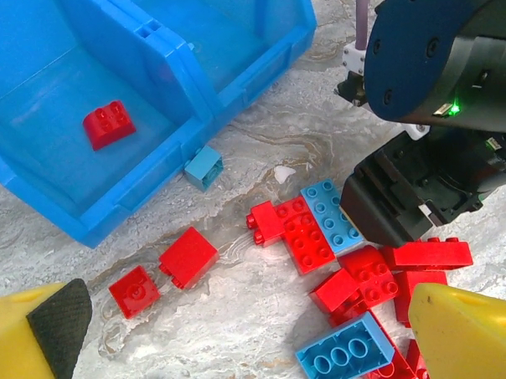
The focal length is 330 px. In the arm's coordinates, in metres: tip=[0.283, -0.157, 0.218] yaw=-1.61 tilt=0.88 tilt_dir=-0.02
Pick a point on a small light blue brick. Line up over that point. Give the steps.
Small light blue brick: pixel (203, 166)
Going straight down, the gripper lands at: (253, 322)
Offset right in the picture ~ -0.043 m
Offset up in the picture ~ 0.130 m
Picture right, in the arm's axes = (cos(yaw), sin(yaw)) = (cos(-1.61), sin(-1.61)) = (-0.039, -0.999)
Picture up, in the arm's axes = (-sin(yaw), cos(yaw)) = (0.999, -0.039)
Move = offset right * picture right + offset up * picture up = -0.043 * (-0.039, -0.999) + 0.130 * (0.999, -0.039) = (0.132, 0.038) m
Goal = tip + move = (0.283, -0.157) + (0.132, 0.038) = (0.415, -0.119) m
Distance to move = sqrt(0.132**2 + 0.038**2) = 0.137 m
Lined up before the move (within 0.02 m)? 0.137 >= 0.02, so no
